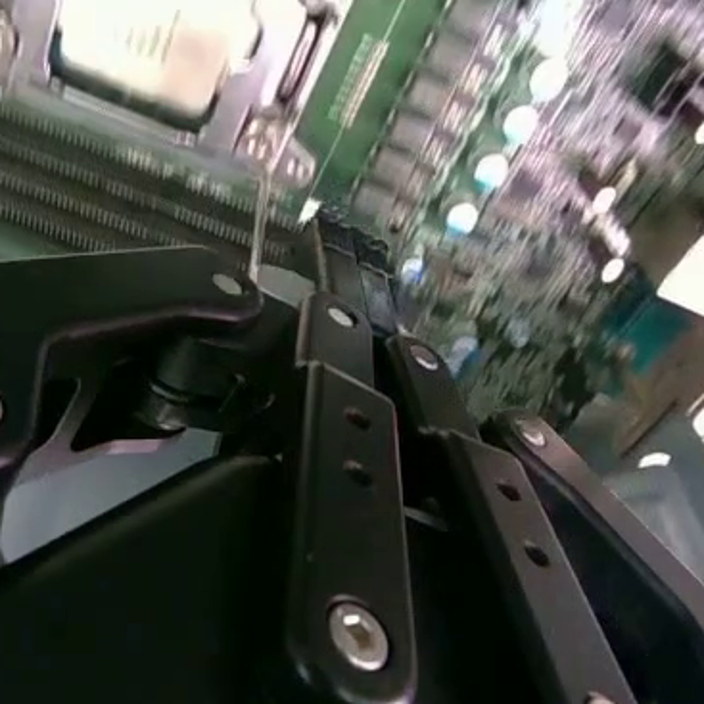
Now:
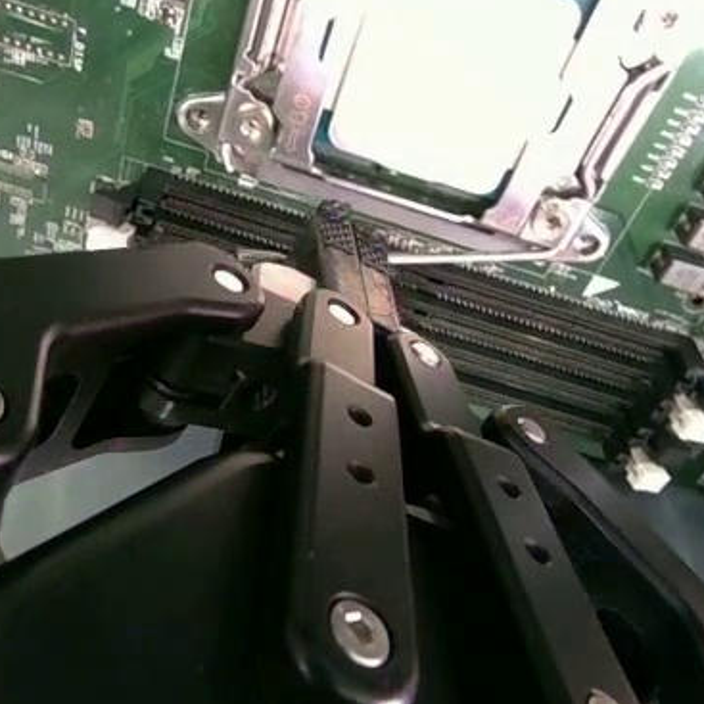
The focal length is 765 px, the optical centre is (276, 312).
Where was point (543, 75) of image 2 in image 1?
[235, 8]
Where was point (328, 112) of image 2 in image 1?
[59, 29]
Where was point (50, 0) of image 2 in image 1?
out of view
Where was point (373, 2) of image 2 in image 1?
out of view
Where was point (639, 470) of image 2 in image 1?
hidden
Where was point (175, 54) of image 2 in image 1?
out of view
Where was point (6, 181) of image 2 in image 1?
out of view
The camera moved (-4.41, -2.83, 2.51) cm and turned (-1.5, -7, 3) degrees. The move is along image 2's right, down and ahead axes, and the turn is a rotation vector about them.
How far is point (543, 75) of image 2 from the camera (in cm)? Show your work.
Match in image 1: (235, 8)
Lens distortion: small
With the camera's turn undone = (235, 8) rotated by (1.5, 7, -3) degrees = (312, -15)
Disparity in x = 312 - 543 = -231 px
Pixels from centre = 312 - 276 = 36 px
Depth = (focal length × move right - pixels from centre × move ahead) / disparity = (765 × (-4.41) - 36 × 2.51) / (-231) = (-3373.65 - 90.36) / (-231) = -3464.01 / (-231) = 15.0 cm
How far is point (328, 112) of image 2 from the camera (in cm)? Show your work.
Match in image 1: (59, 29)
Lens distortion: small
With the camera's turn undone = (59, 29) rotated by (1.5, 7, -3) degrees = (141, 23)
Disparity in x = 141 - 328 = -187 px
Pixels from centre = 141 - 276 = -135 px
Depth = (focal length × move right - pixels from centre × move ahead) / disparity = (765 × (-4.41) - (-135) × 2.51) / (-187) = (-3373.65 - (-338.85)) / (-187) = -3034.8 / (-187) = 16.2 cm
